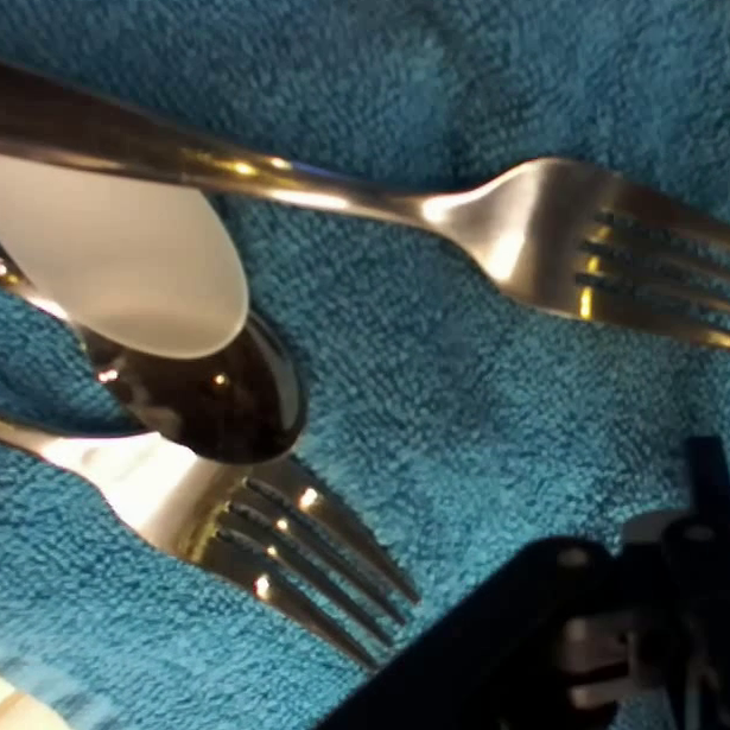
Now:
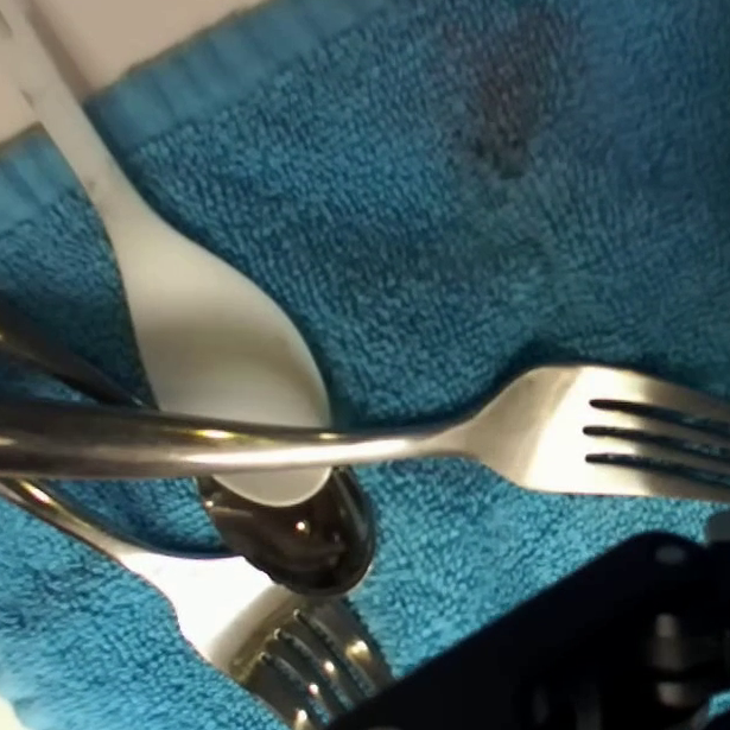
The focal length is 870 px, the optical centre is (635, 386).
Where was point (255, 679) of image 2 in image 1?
[212, 557]
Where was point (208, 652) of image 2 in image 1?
[153, 539]
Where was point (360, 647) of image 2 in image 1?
[315, 498]
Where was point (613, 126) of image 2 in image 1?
out of view
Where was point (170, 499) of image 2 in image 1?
[66, 383]
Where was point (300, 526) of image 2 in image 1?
[221, 381]
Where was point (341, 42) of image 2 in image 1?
out of view
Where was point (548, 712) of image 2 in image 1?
on the gripper
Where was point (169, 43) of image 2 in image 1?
out of view
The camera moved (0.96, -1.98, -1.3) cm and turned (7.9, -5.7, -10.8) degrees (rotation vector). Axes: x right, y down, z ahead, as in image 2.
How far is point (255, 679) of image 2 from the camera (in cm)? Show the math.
Match in image 1: (212, 557)
Lens distortion: small
With the camera's turn undone = (212, 557) rotated by (-7.9, 5.7, 10.8) degrees = (268, 600)
Shift in y = 600 - 679 = -79 px
Pixels from centre = 600 - 386 = 214 px
Depth = (focal length * move down - pixels from centre * move ahead) / shift = (870 * (-1.98) - 214 * (-1.3)) / (-79) = (-1722.6 - (-278.2)) / (-79) = -1444.4 / (-79) = 18.3 cm
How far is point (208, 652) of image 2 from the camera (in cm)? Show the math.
Match in image 1: (153, 539)
Lens distortion: small
With the camera's turn undone = (153, 539) rotated by (-7.9, 5.7, 10.8) degrees = (219, 570)
Shift in y = 570 - 652 = -82 px
Pixels from centre = 570 - 386 = 184 px
Depth = (focal length * move down - pixels from centre * move ahead) / shift = (870 * (-1.98) - 184 * (-1.3)) / (-82) = (-1722.6 - (-239.2)) / (-82) = -1483.4 / (-82) = 18.1 cm
